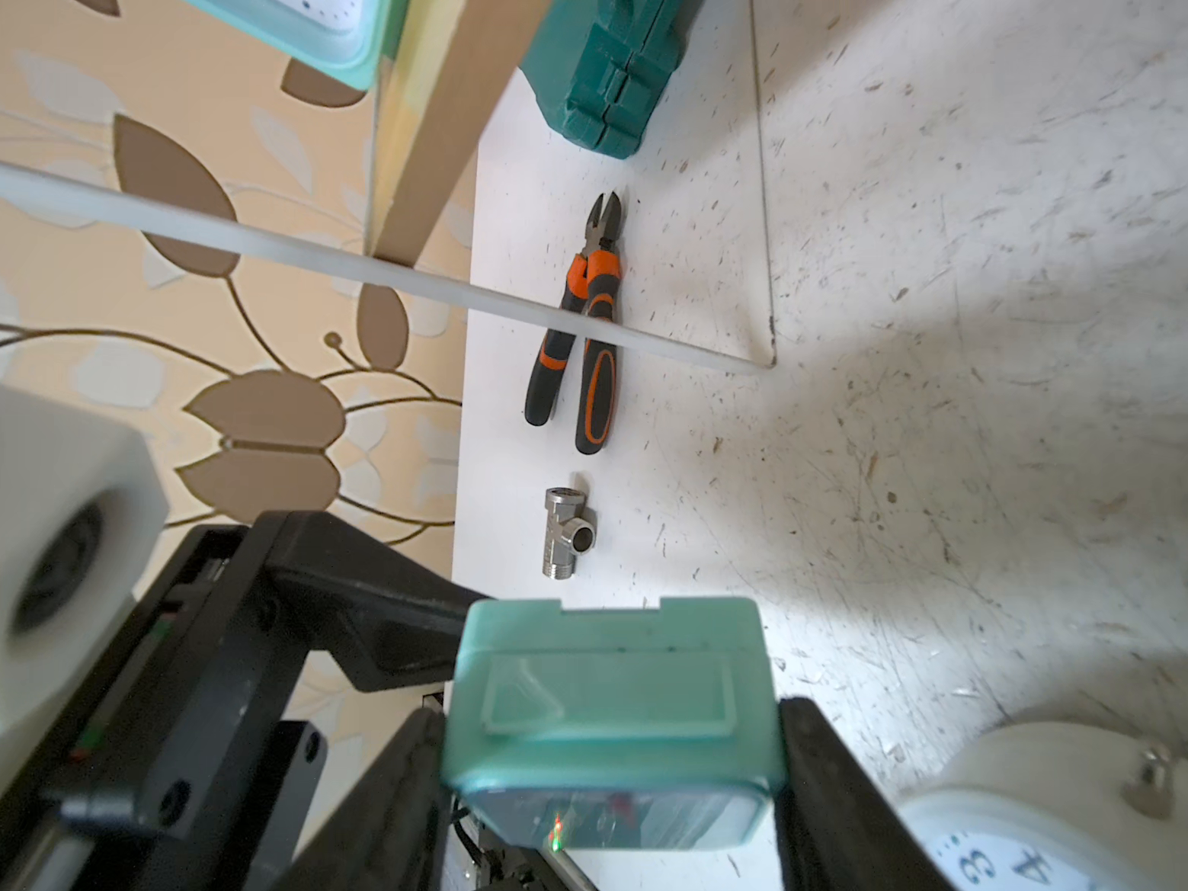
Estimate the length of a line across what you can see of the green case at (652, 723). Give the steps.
Actual size ~ 5.4 cm
Edges: (448, 723), (777, 723)
Size in pixels = 777 - 448 = 329 px
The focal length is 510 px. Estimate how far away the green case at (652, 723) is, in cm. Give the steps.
Depth = focal length * actual size / size in pixels = 510 * 5.4 / 329 = 8.4 cm
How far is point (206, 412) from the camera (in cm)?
50.7
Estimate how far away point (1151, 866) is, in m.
0.092
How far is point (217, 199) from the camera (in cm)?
52.6
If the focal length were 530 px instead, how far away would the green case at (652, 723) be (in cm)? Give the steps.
Depth = focal length * actual size / size in pixels = 530 * 5.4 / 329 = 8.7 cm
